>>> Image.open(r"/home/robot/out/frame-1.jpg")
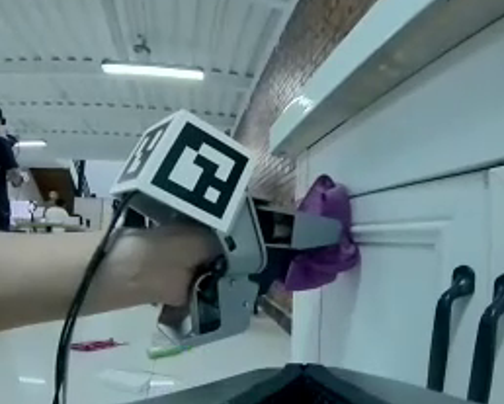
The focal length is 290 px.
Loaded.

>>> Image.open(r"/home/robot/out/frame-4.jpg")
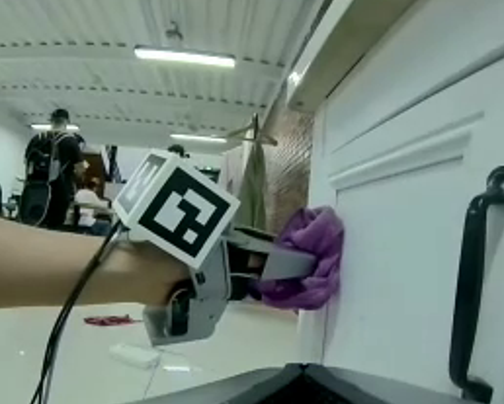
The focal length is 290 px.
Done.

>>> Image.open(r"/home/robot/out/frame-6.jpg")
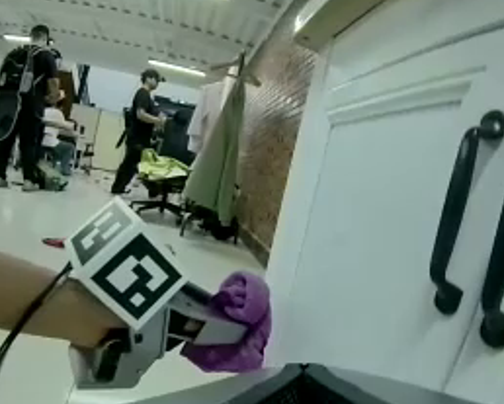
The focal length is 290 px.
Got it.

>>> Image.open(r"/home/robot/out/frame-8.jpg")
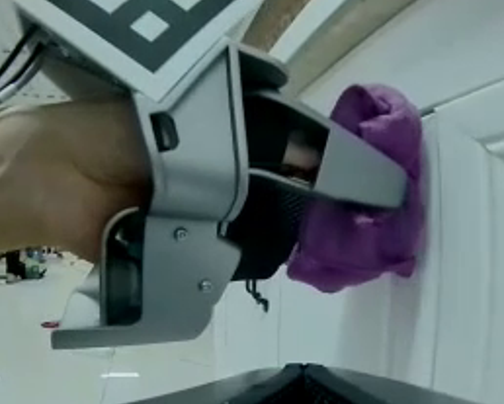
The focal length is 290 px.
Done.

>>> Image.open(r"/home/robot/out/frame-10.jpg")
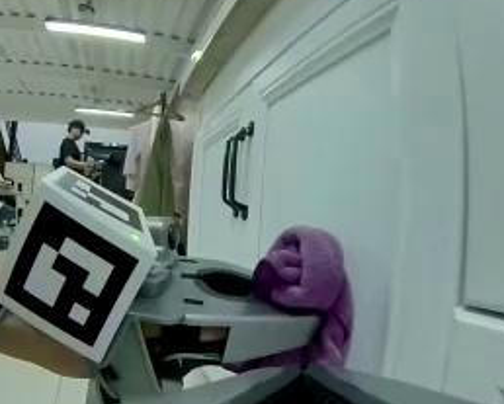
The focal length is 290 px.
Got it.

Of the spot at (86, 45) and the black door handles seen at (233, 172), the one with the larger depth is the spot at (86, 45).
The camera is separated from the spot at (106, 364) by 5 inches.
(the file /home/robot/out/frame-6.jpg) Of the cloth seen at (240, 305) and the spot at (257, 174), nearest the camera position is the cloth seen at (240, 305).
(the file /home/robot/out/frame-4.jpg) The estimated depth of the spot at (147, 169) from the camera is 10 inches.
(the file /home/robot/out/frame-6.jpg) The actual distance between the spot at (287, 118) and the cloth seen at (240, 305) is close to 75 inches.
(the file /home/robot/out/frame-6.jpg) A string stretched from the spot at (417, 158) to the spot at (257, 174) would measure 94 inches.
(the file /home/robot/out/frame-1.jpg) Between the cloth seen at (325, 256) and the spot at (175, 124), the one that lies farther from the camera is the cloth seen at (325, 256).
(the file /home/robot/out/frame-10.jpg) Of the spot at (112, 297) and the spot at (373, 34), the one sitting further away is the spot at (373, 34).
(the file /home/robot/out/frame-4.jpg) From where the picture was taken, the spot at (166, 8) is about 118 inches away.
